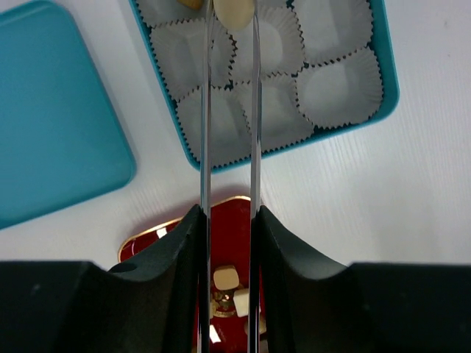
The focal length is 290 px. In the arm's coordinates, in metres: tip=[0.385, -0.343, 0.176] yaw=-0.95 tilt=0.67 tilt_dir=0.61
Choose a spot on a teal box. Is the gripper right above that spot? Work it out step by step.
Teal box: at (380, 43)
Spot straight below the gripper: (229, 172)
Offset right in the image ≈ 0.125 m
Offset up in the image ≈ 0.108 m
Image right, in the arm's axes = (cos(yaw), sin(yaw)) = (cos(-0.95), sin(-0.95)) = (0.582, -0.813)
Image up, in the arm's axes = (-sin(yaw), cos(yaw)) = (0.813, 0.582)
Move = offset right · image right + offset up · image up = 0.125 · (0.582, -0.813) + 0.108 · (0.813, 0.582) = (0.161, -0.039) m
New position = tip + move = (0.385, -0.343) + (0.161, -0.039) = (0.546, -0.382) m
Length of the move = √(0.161² + (-0.039)²) = 0.166 m
Lined up (within 0.02 m)? 0.166 ≥ 0.02, so no
